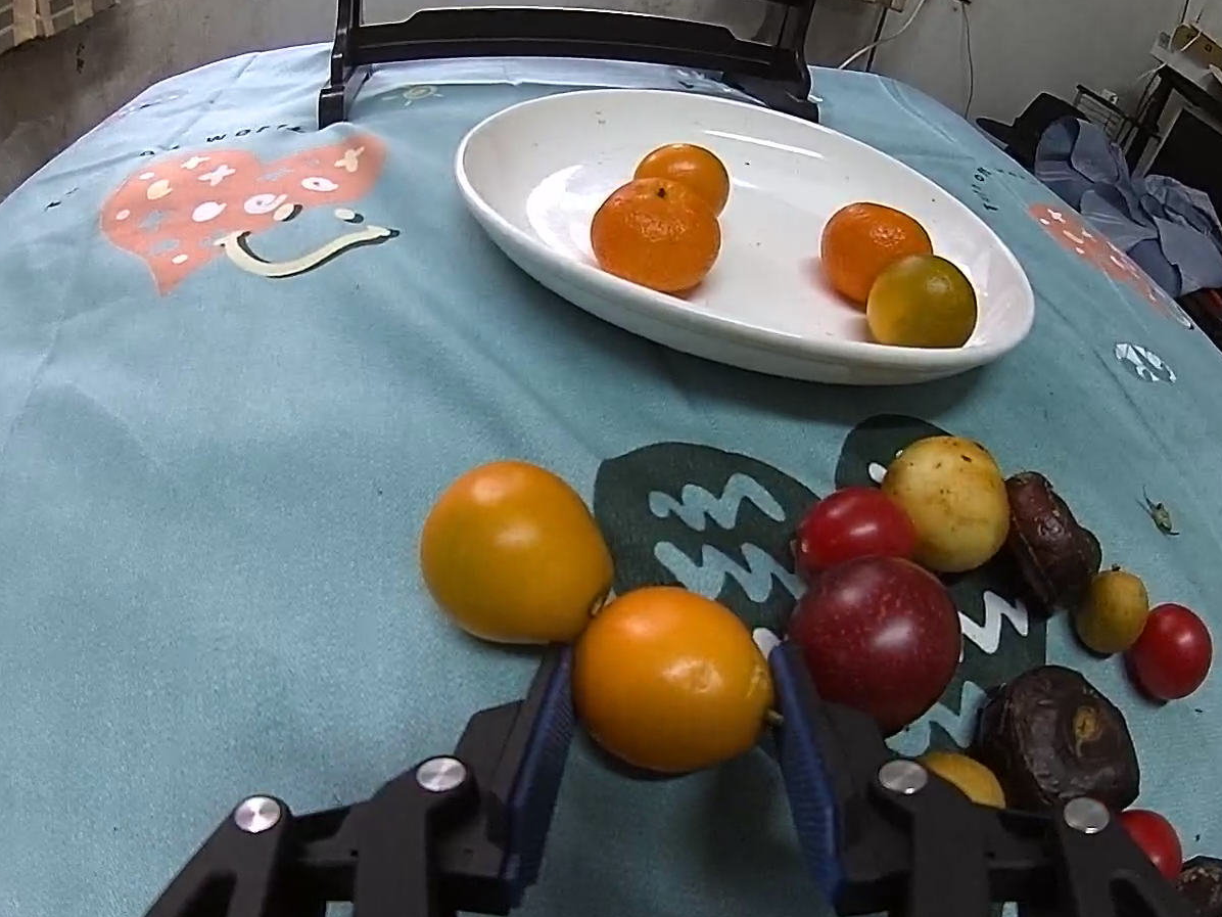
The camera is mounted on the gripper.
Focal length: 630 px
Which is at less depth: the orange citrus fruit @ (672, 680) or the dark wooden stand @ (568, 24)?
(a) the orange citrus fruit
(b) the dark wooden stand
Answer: (a) the orange citrus fruit
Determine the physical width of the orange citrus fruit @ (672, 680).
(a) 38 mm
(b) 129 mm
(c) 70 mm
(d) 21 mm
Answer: (a) 38 mm
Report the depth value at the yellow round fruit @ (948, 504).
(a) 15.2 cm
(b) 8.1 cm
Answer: (a) 15.2 cm
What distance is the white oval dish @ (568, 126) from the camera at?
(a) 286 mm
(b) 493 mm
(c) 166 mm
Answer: (a) 286 mm
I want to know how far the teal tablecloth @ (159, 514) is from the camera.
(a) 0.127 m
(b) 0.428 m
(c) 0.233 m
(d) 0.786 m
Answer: (a) 0.127 m
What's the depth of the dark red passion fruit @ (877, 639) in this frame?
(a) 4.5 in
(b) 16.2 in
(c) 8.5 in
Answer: (a) 4.5 in
